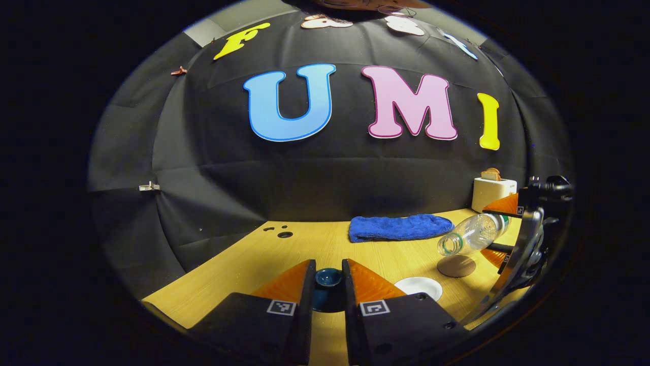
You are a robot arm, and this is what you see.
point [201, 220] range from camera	55.0 centimetres
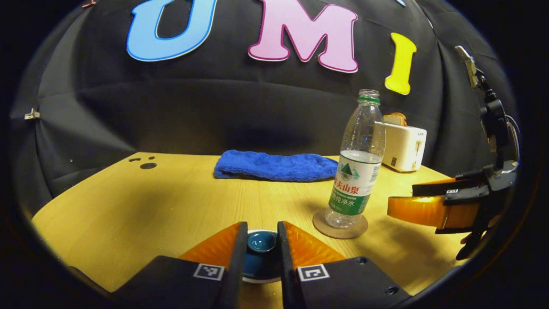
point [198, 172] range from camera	41.4 centimetres
